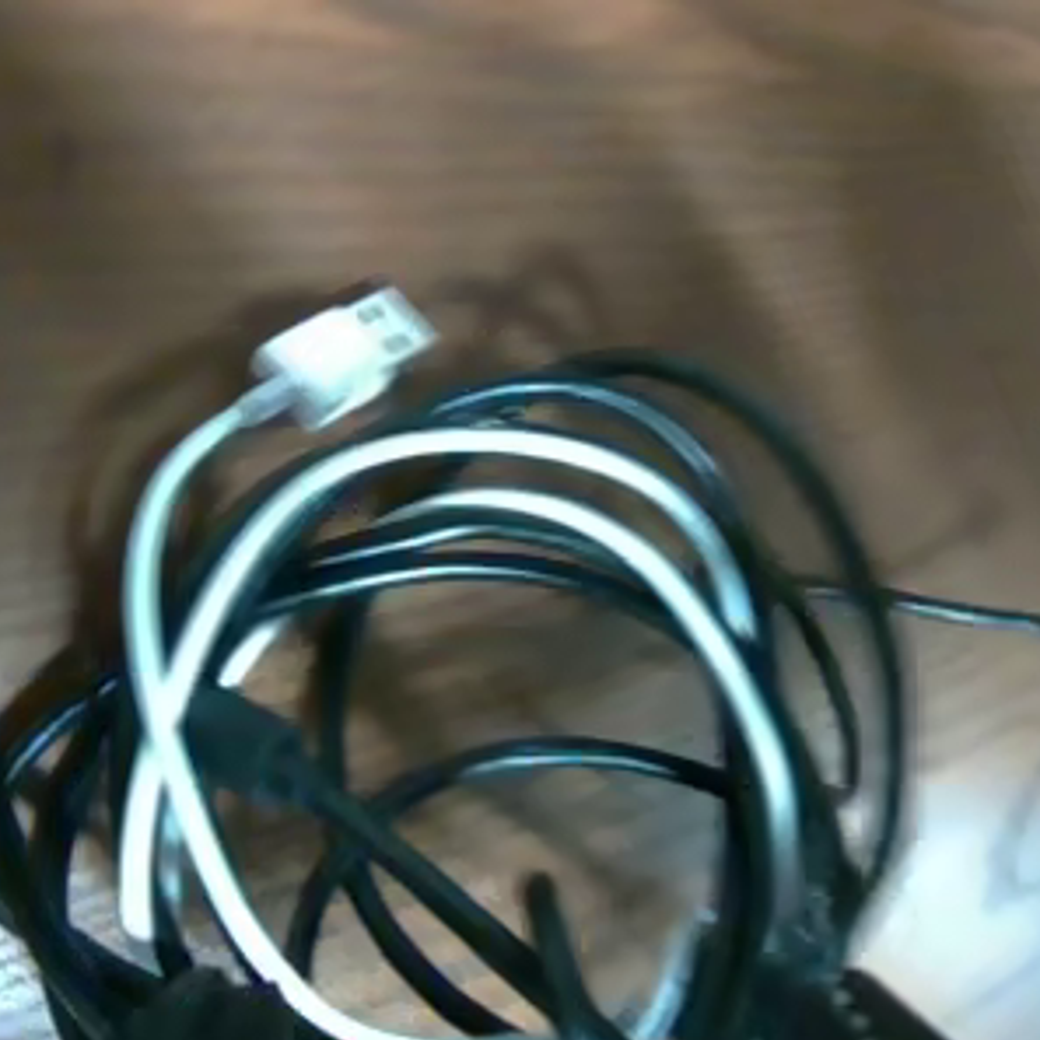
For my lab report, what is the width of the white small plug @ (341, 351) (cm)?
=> Around 1.5 cm across.
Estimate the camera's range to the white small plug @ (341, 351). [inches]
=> 6.7 in, roughly.
